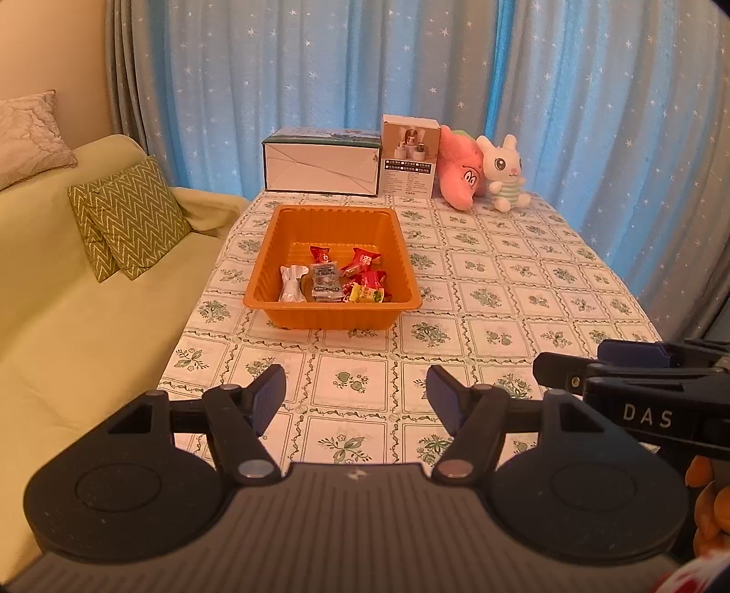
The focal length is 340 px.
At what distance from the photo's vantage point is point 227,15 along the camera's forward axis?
2.872ft

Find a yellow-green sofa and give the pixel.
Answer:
(69, 297)

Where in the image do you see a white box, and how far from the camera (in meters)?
(322, 167), 0.761 meters

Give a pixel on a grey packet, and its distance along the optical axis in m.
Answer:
[325,281], 0.499 m

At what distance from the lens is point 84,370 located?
2.314ft

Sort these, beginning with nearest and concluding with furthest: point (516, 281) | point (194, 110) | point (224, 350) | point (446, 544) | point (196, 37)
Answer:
point (446, 544) → point (224, 350) → point (516, 281) → point (196, 37) → point (194, 110)

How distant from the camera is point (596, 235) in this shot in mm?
980

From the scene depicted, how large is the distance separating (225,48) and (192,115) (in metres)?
0.326

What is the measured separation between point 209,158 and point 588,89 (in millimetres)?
1441

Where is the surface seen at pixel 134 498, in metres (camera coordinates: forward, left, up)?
(0.043, 0.040, -0.038)

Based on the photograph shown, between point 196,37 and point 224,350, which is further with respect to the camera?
point 196,37

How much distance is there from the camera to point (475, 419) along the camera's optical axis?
0.078 meters

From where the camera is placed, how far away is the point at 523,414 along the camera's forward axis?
0.273ft

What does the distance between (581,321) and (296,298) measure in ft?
1.539

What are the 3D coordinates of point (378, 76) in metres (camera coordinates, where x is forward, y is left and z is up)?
(0.931, -0.071, 0.670)

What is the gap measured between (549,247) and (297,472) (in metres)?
0.764

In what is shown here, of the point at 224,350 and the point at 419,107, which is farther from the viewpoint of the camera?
the point at 419,107

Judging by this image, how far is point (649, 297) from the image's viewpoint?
3.356ft

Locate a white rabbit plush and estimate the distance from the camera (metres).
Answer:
(504, 176), 0.740 metres

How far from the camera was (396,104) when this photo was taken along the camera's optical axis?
96.2 cm

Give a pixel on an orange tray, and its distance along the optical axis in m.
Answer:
(283,256), 0.560 m

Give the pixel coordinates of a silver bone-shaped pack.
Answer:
(291, 283)

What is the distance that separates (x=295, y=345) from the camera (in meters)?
0.429
